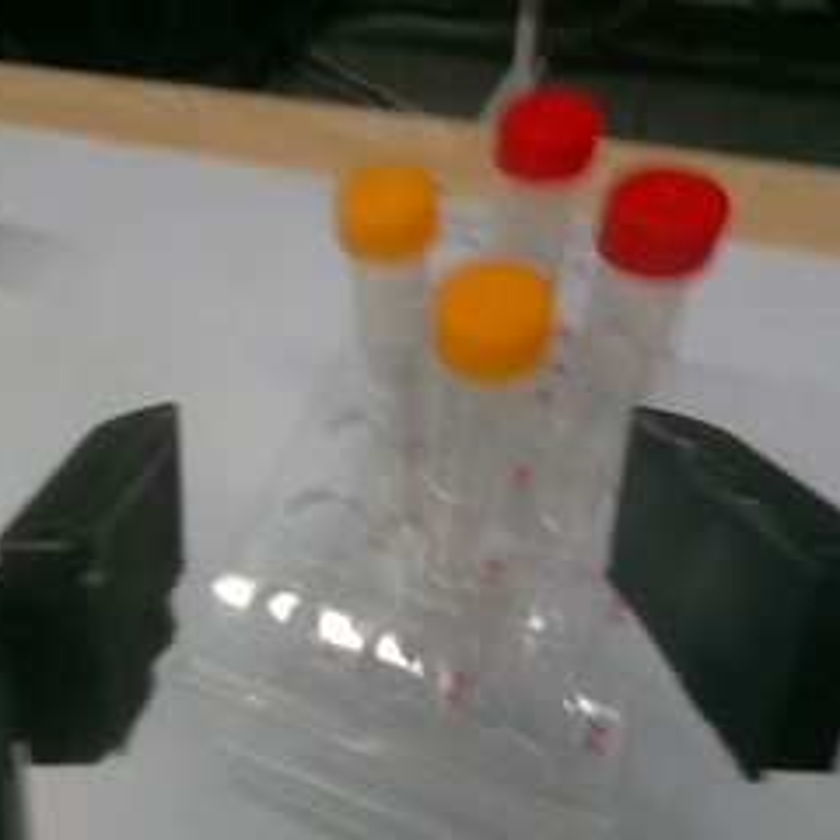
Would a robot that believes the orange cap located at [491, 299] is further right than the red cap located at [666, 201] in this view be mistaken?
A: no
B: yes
B: yes
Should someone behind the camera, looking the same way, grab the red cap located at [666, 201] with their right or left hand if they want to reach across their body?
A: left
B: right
A: left
